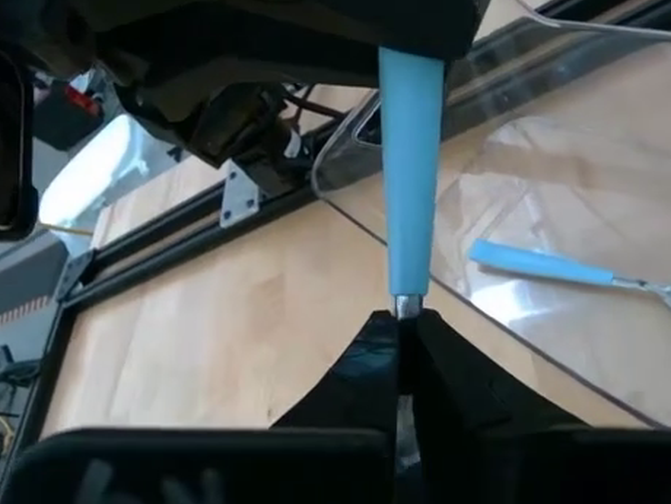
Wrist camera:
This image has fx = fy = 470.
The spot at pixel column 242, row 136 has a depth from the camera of 39.9 cm.
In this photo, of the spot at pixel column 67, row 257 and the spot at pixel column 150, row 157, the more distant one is the spot at pixel column 67, row 257.
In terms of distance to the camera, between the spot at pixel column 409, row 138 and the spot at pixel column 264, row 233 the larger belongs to the spot at pixel column 264, row 233.
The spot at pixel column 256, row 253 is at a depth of 47.3 cm.
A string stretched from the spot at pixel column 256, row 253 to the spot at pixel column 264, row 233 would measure 2.3 cm.
